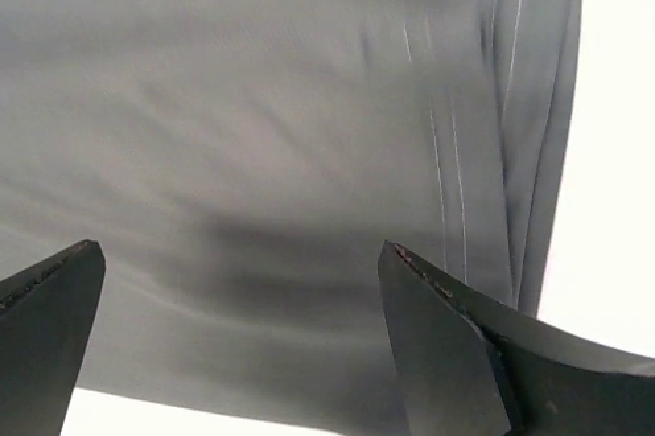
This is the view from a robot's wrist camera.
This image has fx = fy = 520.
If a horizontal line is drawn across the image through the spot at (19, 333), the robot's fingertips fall above it.
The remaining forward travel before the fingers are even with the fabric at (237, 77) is 6.7 centimeters.
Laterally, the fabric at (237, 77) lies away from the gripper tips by 0.3 centimeters to the left.
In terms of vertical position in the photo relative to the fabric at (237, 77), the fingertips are further down.
